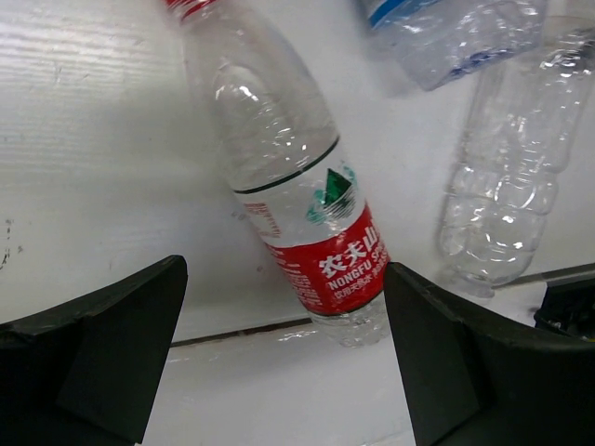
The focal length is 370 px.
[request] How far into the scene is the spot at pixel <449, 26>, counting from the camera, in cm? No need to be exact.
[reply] 18
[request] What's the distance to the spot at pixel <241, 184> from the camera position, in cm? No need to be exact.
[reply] 18
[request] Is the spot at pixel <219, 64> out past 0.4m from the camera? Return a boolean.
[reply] false
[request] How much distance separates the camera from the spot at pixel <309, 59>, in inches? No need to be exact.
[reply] 8
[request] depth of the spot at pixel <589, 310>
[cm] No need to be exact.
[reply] 39
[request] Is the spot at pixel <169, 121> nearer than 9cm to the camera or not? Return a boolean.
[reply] false
